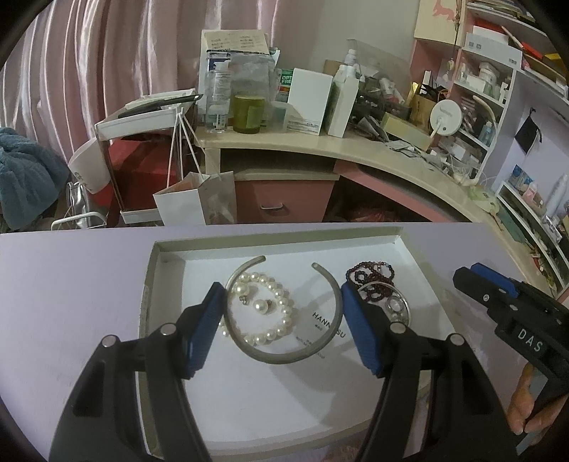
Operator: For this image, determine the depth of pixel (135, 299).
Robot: roughly 0.167 m
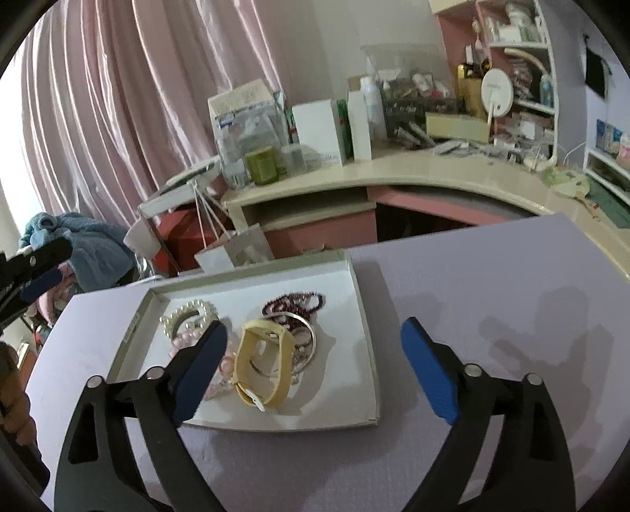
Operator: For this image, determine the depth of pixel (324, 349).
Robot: roughly 0.212 m
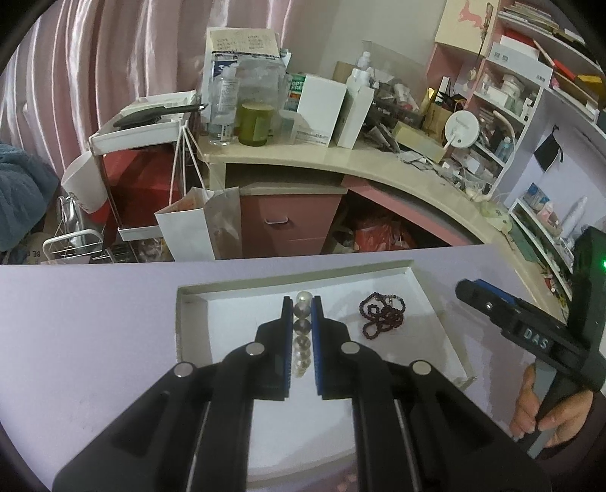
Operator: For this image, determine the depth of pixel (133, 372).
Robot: roughly 0.153 m
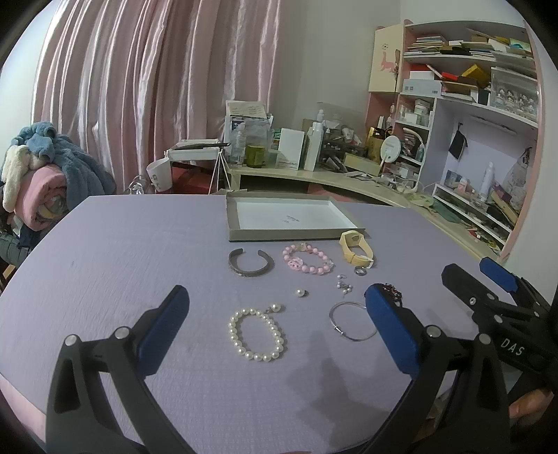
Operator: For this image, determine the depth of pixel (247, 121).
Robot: roughly 0.884 m
